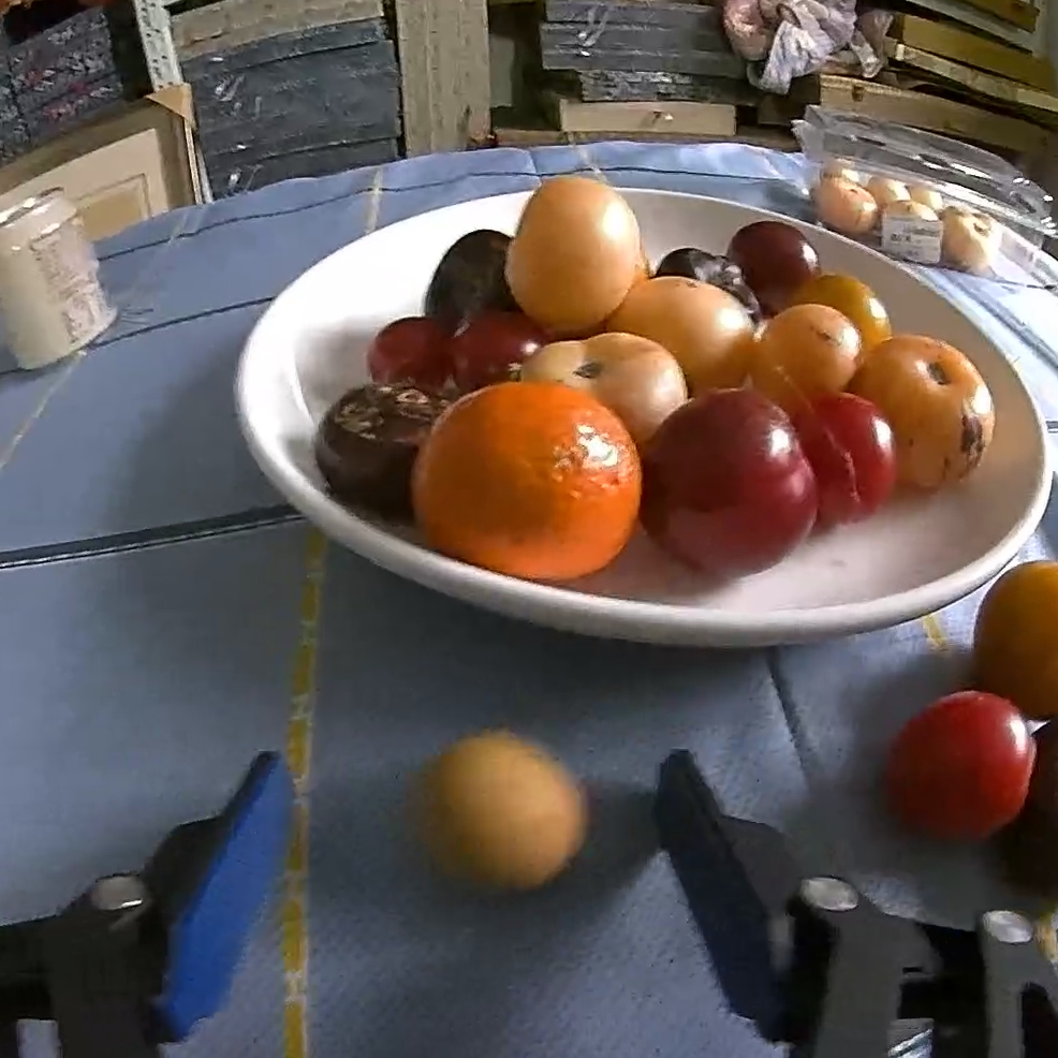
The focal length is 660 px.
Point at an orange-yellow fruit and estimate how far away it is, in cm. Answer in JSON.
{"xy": [1043, 637], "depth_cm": 10.2}
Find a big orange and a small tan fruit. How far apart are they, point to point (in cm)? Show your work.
Big orange: pixel (528, 480), depth ~ 11.4 cm
Small tan fruit: pixel (501, 812), depth ~ 10.3 cm
Offset in the image plane ~ 5.5 cm
Depth offset = 11.4 - 10.3 = 1.1 cm
Total distance = sqrt(offset in the image plane**2 + depth offset**2) = sqrt(5.5**2 + 1.1**2) = 5.6 cm
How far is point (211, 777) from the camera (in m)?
0.133
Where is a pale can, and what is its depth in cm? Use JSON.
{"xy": [42, 278], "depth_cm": 24.6}
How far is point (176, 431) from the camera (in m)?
0.220
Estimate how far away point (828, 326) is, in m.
0.150
